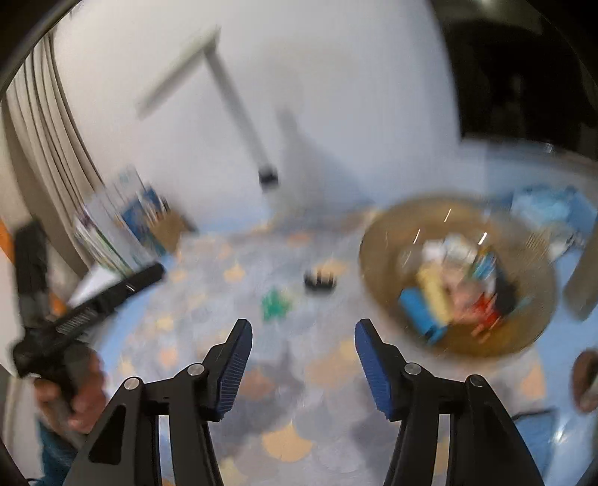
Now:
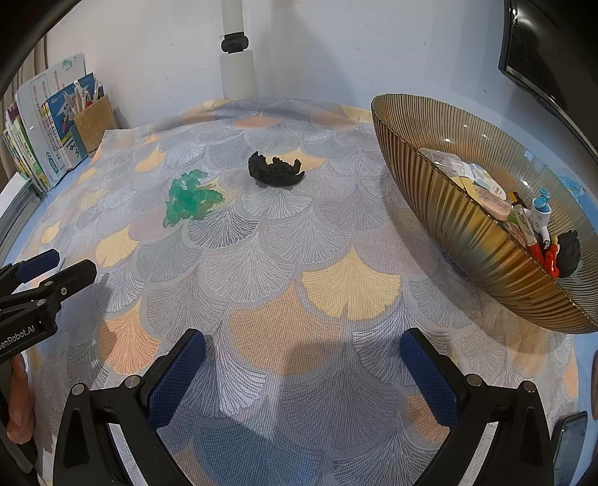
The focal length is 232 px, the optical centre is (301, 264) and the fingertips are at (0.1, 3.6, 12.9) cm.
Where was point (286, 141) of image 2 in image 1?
[322, 253]
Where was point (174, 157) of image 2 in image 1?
[253, 272]
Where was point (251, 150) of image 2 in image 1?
[302, 264]
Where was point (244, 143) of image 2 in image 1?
[297, 259]
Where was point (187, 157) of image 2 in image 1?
[262, 272]
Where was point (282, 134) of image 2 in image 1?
[319, 247]
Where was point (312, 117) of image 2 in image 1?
[335, 227]
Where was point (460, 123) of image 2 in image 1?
[429, 213]
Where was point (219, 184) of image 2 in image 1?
[289, 293]
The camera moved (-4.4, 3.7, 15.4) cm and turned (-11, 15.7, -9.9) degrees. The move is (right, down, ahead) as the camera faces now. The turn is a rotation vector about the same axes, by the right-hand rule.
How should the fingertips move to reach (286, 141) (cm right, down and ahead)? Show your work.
In image 1: (322, 253)
Lens distortion: too large to triangulate
Depth by eye ~ 22.7 cm
Right of the camera ~ -1.6 cm
Down from the camera ~ -13.4 cm
Offset = (right, down, depth) - fingertips = (-1.6, -13.4, 22.7) - (0.1, 3.6, 12.9) = (-1.7, -17.0, 9.8) cm
Between the fingers? no
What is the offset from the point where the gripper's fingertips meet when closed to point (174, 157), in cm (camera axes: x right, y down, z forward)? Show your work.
In image 1: (253, 272)
Lens distortion: too large to triangulate
Depth by eye ~ 21.5 cm
Right of the camera ~ -14.5 cm
Down from the camera ~ -12.2 cm
Offset = (right, down, depth) - fingertips = (-14.5, -12.2, 21.5) - (0.1, 3.6, 12.9) = (-14.6, -15.8, 8.6) cm
Between the fingers? no
